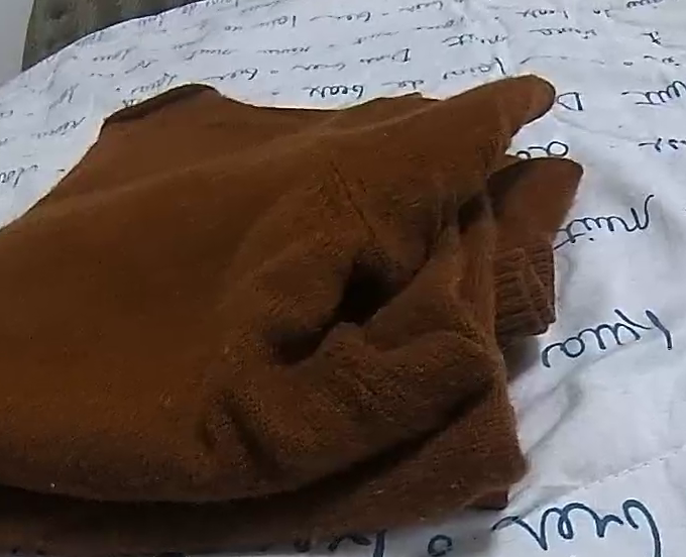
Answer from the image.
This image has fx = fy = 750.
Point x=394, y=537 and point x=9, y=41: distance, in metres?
About 1.232 metres.
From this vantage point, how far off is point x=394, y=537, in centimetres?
About 14.9 centimetres.
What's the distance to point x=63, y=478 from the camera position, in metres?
About 0.146 metres.
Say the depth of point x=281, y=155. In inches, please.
About 8.1 inches.
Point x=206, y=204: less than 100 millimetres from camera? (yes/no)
No.
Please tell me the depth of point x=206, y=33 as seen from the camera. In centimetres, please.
About 61.5 centimetres.
